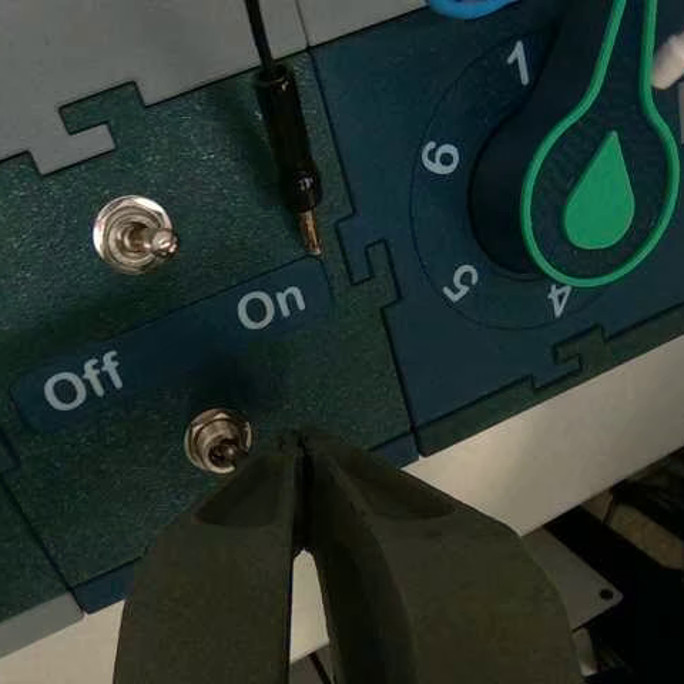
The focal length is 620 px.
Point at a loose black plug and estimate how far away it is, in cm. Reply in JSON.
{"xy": [289, 136], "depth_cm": 11.7}
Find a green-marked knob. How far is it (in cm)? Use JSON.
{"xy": [587, 164], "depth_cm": 13.5}
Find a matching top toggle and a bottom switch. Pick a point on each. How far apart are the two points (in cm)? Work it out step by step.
Matching top toggle: at (131, 235), depth: about 13.2 cm
Bottom switch: at (217, 439), depth: about 15.2 cm
Offset across the image: about 5.0 cm
Depth offset = 15.2 - 13.2 = 2.0 cm
Straight-line distance = sqrt(offset across the image^2 + depth offset^2) = sqrt(5.0^2 + 2.0^2) = 5.4 cm
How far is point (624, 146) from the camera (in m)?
0.136
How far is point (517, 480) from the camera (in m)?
0.306
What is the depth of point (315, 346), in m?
0.153
